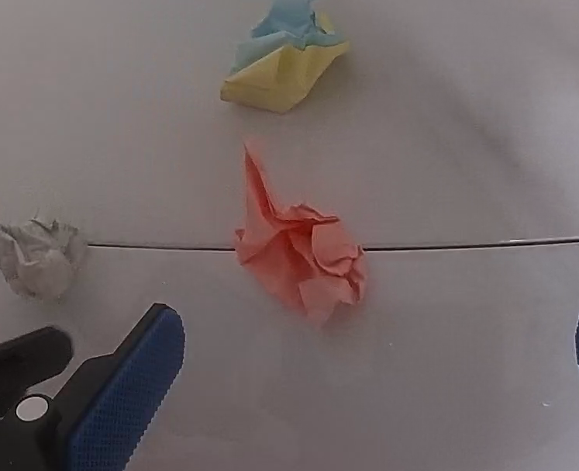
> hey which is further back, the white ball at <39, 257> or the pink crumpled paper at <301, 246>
The white ball.
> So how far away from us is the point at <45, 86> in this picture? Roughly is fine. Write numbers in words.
Two hundred thirty millimetres.
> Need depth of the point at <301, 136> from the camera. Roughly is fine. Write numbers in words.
One hundred seventy-six millimetres.
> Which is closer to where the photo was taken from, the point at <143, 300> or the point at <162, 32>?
The point at <143, 300>.
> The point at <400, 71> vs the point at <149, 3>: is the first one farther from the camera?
No.
